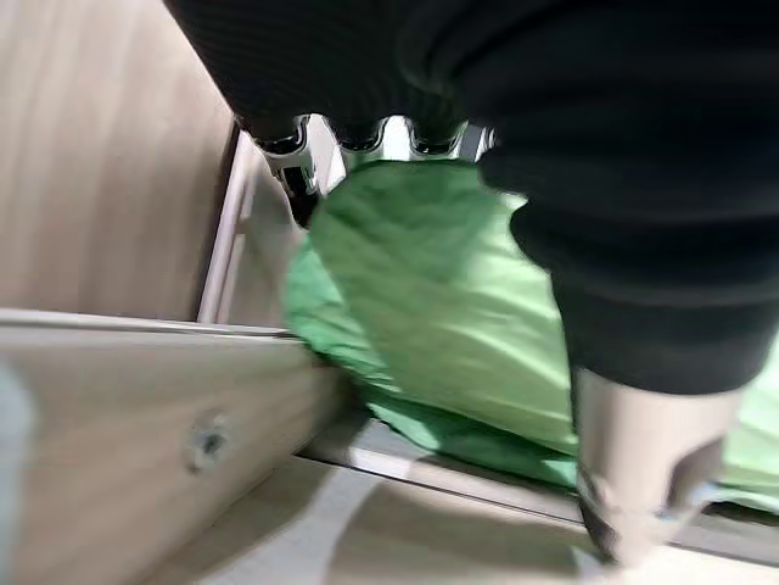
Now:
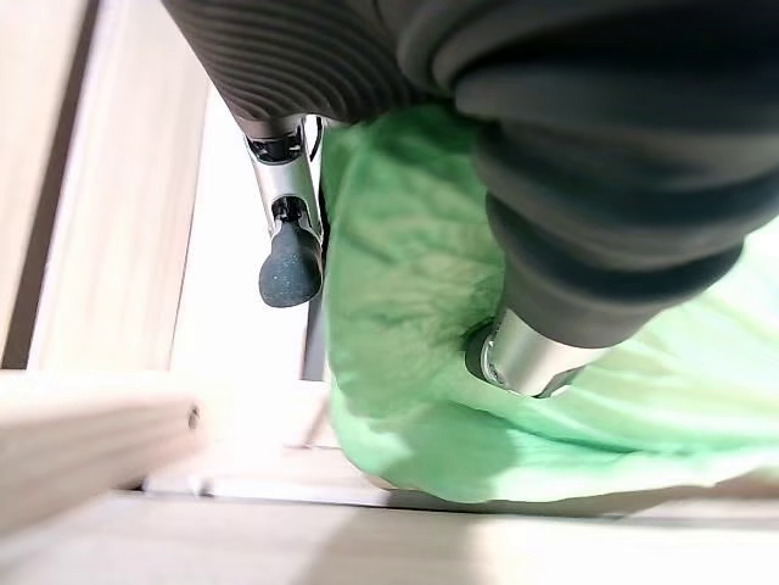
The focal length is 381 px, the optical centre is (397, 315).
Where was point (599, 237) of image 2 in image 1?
on the gripper
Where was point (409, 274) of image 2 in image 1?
moved
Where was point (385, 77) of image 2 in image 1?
on the gripper
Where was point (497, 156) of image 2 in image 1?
on the gripper
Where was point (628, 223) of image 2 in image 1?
on the gripper
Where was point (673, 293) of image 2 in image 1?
on the gripper
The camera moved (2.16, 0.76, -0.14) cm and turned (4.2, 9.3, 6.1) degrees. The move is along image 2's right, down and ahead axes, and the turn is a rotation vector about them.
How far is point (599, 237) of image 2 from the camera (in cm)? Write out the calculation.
Match in image 1: it moves with the camera, so can't triangulate
Depth ~ 5.5 cm
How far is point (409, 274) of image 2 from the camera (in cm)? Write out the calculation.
Match in image 1: it moved, so can't triangulate
Depth ~ 10.0 cm
